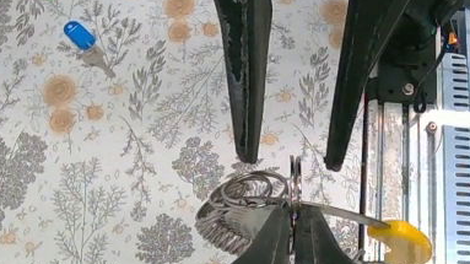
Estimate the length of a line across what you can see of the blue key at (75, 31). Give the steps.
Real size ≈ 4.4 cm
Opposite edges: (67, 23), (91, 47)
Size in the image = √((91 - 67)² + (47 - 23)²) = 34 px
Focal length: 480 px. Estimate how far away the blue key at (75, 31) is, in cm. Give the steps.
Distance = focal length · real size / size in the image = 480 · 4.4 / 34 = 62.1 cm
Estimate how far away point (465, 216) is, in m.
0.532
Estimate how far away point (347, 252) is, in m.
0.514
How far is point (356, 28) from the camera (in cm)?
12.2
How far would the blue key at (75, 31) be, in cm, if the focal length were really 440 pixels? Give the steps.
Distance = focal length · real size / size in the image = 440 · 4.4 / 34 = 56.9 cm
